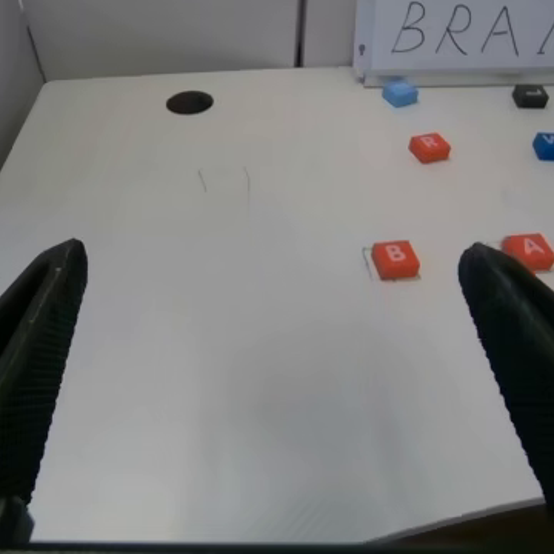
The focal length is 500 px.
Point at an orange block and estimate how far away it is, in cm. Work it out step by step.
Pixel: (396, 259)
Endpoints: (374, 263), (418, 257)
Size in pixels = √((418 − 374)² + (263 − 257)²) = 44 px
True size ≈ 3.6 cm
Distance from the camera = focal length × true size ÷ size in pixels = 500 × 3.6 ÷ 44 = 40.9 cm
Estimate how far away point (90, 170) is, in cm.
52.7
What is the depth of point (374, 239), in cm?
43.8
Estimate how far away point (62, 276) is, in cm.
10.9
